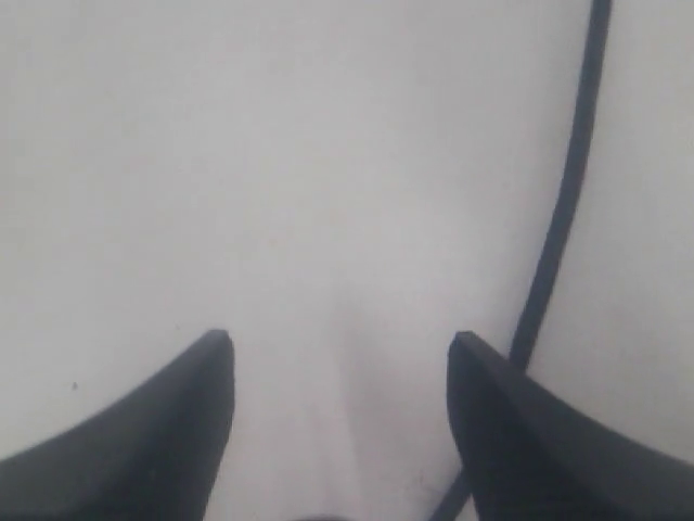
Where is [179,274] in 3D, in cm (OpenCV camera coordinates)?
(-7.1, 1.6, 23.0)

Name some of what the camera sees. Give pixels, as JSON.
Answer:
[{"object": "strand", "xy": [560, 217]}]

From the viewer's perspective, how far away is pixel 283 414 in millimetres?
205

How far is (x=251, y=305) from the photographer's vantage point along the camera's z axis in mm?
217

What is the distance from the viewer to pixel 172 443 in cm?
8.2

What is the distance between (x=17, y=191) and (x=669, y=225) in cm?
28.3

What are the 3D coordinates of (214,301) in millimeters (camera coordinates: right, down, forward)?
(-55, 27, 223)

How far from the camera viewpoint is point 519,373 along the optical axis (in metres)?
0.10

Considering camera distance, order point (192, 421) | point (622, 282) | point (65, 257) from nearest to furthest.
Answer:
point (192, 421)
point (622, 282)
point (65, 257)

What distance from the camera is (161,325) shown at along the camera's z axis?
22.8 cm

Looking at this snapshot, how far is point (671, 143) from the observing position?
179 mm

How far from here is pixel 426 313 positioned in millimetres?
195

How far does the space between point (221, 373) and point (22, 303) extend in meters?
0.19

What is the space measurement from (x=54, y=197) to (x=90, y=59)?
0.07 meters

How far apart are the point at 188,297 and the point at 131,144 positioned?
79 millimetres

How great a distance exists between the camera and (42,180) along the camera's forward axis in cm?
26.3

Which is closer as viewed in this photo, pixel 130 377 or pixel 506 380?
pixel 506 380

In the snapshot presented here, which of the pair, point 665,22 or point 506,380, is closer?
point 506,380
